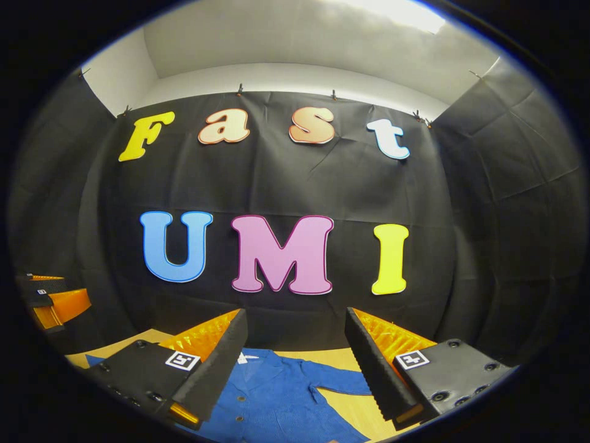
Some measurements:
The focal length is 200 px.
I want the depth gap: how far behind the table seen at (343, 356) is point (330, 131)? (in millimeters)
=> 255
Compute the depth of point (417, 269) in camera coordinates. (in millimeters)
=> 692
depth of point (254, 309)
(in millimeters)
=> 666
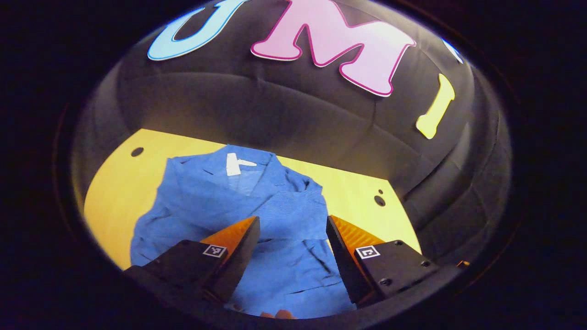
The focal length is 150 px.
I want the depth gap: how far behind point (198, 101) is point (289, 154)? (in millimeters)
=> 151
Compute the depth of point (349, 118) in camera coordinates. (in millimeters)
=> 333
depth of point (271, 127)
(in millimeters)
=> 375
